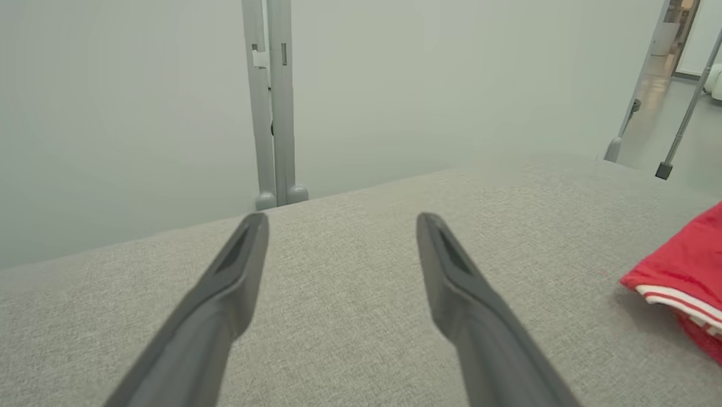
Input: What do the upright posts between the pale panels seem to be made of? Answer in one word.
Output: Metal
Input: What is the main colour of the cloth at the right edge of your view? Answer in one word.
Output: Red
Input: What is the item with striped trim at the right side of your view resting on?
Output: It is resting on the flat, textured grey-beige surface.
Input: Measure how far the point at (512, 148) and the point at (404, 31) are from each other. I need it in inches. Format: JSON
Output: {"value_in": 18.1}
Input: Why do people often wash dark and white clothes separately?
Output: To stop dye from staining the whites
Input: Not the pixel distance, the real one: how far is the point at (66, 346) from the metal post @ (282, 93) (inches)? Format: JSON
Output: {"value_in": 19.8}
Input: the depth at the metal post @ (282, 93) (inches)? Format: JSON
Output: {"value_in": 24.8}
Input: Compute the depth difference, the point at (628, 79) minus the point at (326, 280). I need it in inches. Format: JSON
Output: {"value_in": 29.7}
